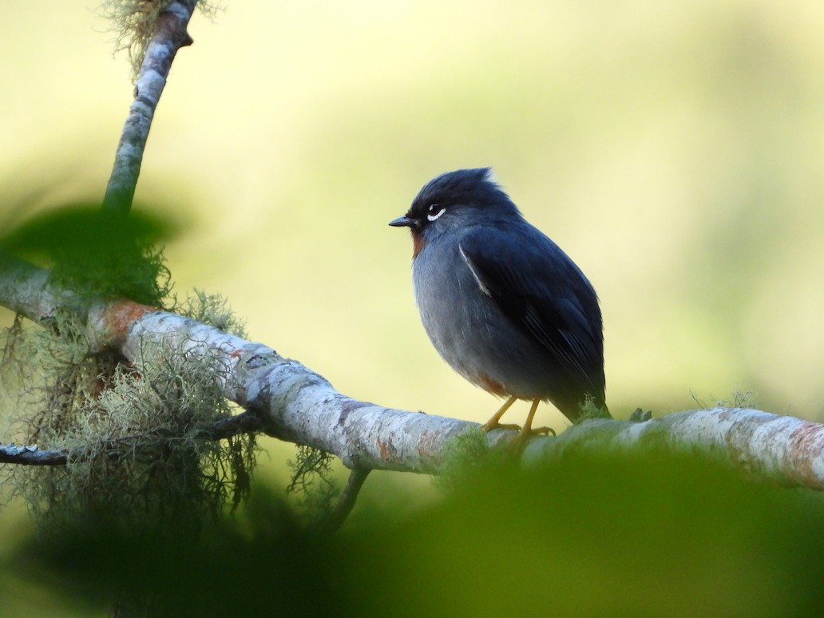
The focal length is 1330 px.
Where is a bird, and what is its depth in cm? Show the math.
Location: (503, 300)
Opposite edges: (428, 181), (578, 418)
Apparent span = sqrt((578 - 428)**2 + (418 - 181)**2) = 280 px
Actual span ~ 12.1 cm
Distance = focal length * actual span / apparent span = 1330 * 12.1 / 280 = 57.5 cm
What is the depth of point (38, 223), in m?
0.26
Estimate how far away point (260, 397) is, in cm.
47.6
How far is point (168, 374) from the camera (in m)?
0.47
